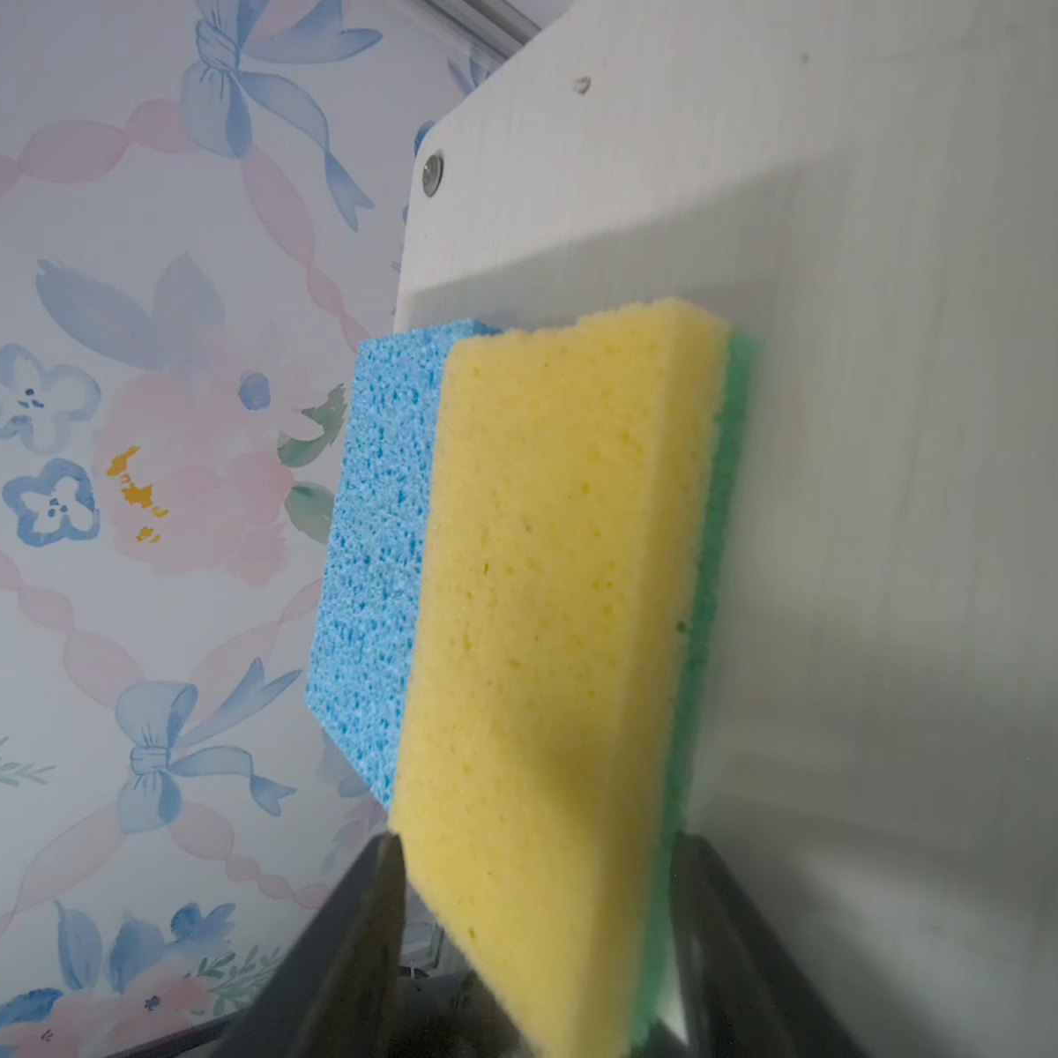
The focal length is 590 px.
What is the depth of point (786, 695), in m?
0.091
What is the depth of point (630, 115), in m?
0.129
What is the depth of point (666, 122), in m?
0.120
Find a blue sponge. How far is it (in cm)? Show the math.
Location: (371, 589)
Endpoints: (336, 743), (431, 328)
Size in pixels = √((431 − 336)² + (743 − 328)²) = 426 px
Real size ≈ 12.0 cm
Distance = focal length × real size ÷ size in pixels = 590 × 12.0 ÷ 426 = 16.6 cm
